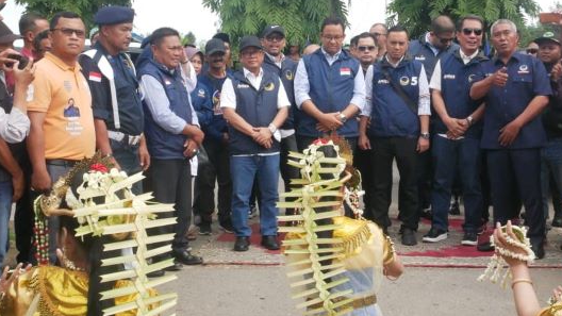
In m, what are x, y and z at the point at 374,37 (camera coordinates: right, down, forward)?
(0.99, -1.28, 7.32)

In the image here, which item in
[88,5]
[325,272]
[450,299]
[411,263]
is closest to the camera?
[325,272]

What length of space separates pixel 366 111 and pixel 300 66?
786mm

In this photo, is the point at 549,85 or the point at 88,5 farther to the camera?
the point at 88,5

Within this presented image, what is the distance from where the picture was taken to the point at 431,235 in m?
6.73

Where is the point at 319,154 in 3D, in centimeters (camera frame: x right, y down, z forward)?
(18, -1, 311)

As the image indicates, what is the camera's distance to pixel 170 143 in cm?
588

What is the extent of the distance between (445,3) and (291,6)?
85.3 inches

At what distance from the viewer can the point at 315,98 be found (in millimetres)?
6709

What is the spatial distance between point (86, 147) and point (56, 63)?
1.93ft

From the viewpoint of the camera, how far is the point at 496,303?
4.80m

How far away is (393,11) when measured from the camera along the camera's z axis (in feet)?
33.2

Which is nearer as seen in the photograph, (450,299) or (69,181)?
(69,181)

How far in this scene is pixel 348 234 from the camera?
10.1ft

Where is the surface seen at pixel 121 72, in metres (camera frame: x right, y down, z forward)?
(-1.22, -0.65, 5.35)

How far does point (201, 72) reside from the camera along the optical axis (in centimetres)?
762

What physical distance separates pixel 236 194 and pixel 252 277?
3.48 feet

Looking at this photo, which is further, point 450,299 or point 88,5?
point 88,5

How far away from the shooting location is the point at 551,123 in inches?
255

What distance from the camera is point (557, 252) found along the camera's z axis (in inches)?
243

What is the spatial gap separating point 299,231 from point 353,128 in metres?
3.96

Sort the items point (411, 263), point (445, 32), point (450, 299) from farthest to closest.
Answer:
point (445, 32)
point (411, 263)
point (450, 299)

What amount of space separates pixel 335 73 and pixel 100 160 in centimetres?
426
